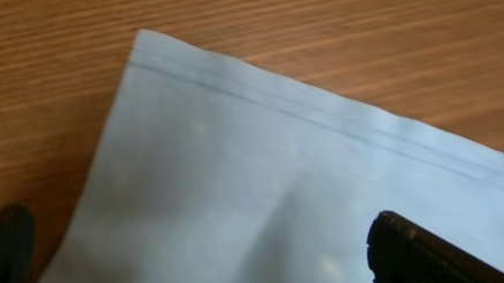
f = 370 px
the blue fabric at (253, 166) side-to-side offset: right: 2.0 centimeters
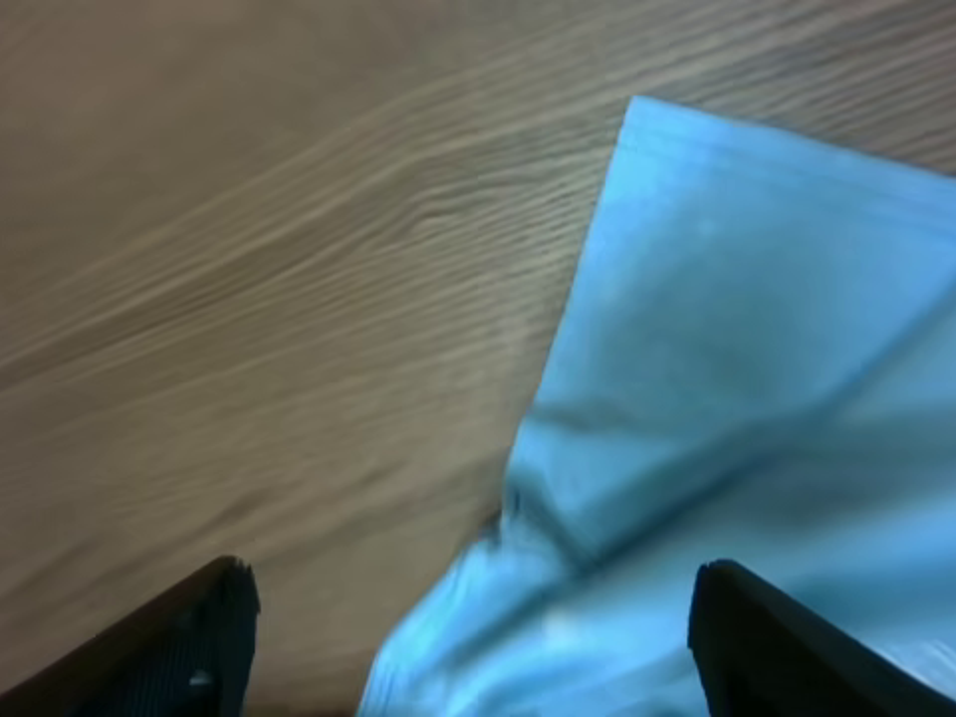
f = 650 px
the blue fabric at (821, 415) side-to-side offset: right: 10.8 centimeters
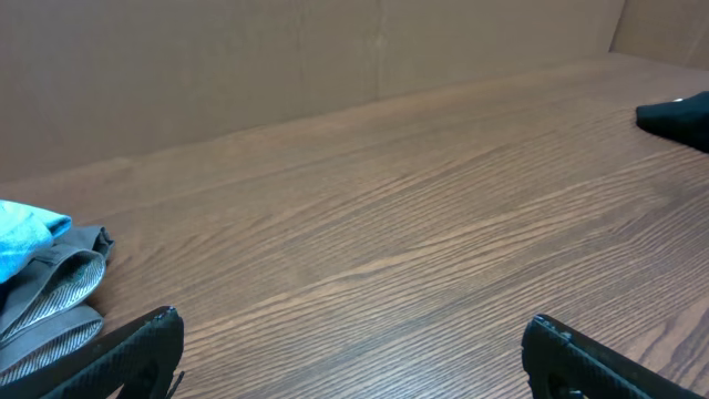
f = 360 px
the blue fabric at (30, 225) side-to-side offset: left: 22.2 centimeters
